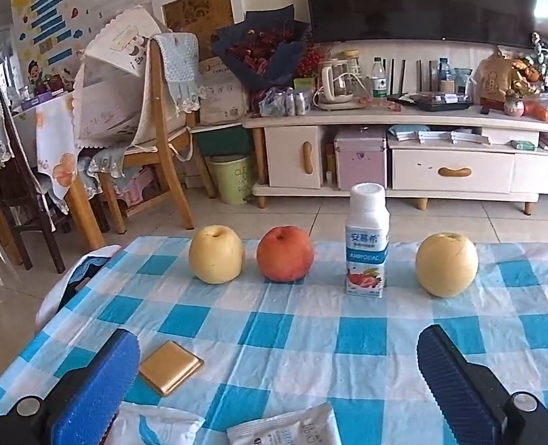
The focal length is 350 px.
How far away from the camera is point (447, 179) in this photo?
1350mm

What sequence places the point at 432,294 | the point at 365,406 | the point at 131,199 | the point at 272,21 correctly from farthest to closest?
the point at 131,199 → the point at 272,21 → the point at 432,294 → the point at 365,406

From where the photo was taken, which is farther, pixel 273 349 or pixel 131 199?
pixel 131 199

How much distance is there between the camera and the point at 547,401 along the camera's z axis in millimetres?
225

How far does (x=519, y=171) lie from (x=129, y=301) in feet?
5.01

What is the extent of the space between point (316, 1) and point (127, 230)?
1.49 m

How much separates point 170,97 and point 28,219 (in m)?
0.94

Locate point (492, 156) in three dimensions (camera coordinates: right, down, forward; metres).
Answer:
(0.920, -0.288, 1.243)

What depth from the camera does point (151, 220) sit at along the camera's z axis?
180.4cm

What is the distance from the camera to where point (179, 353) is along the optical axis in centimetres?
36.3

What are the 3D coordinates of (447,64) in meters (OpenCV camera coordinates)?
(0.811, -0.752, 1.369)

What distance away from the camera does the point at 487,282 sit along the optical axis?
0.40m

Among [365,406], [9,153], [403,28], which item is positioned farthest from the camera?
[403,28]

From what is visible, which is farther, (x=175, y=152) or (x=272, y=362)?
(x=175, y=152)

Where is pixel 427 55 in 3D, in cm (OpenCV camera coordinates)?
(72.6, -80.6, 140.9)

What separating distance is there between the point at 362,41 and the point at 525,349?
1.54m

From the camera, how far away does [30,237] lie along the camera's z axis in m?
1.89

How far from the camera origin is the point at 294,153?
1.52 m

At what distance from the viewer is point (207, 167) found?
1.87 metres

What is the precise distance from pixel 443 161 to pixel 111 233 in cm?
167.6

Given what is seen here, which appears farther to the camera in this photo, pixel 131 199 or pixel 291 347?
pixel 131 199

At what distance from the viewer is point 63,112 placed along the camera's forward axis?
1247 mm

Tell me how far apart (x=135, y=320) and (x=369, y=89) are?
143.5cm
